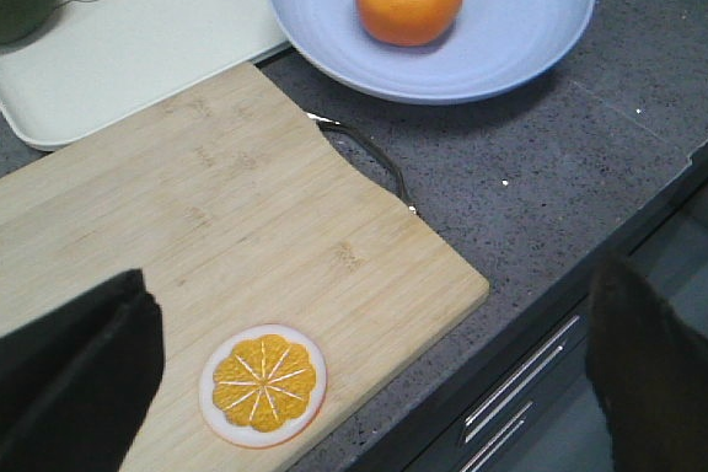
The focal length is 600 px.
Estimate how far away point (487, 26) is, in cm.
44.7
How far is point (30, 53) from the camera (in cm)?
45.3
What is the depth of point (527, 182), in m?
0.381
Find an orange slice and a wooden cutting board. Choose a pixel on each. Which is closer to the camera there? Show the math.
Orange slice: at (262, 385), depth: about 27.9 cm
Wooden cutting board: at (215, 191), depth: about 35.5 cm
Depths: 27.9 < 35.5
Answer: orange slice
